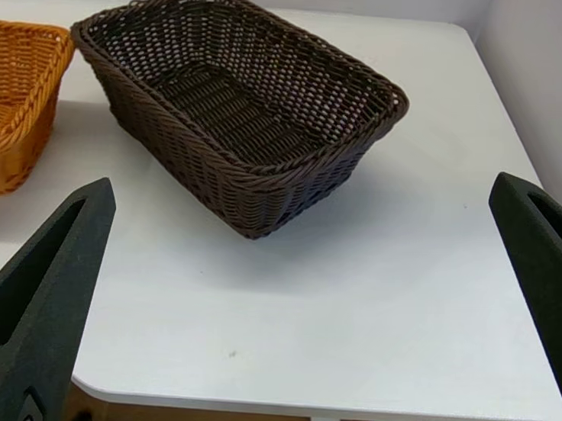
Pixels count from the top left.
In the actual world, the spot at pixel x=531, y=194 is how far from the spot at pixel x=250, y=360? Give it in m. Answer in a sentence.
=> It's about 0.274 m.
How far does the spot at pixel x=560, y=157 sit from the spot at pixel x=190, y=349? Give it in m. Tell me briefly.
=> Somewhere around 0.444 m.
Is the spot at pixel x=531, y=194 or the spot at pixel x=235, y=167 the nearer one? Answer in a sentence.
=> The nearer one is the spot at pixel x=531, y=194.
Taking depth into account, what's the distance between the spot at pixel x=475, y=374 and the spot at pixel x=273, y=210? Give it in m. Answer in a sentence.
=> I'd say 0.191 m.
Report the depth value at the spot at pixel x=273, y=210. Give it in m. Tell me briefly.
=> Around 0.394 m.
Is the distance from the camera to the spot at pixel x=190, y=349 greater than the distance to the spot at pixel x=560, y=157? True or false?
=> False
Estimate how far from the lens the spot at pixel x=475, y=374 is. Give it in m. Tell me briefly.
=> Depth: 0.359 m.
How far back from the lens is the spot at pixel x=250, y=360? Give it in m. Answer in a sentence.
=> It's about 0.351 m away.
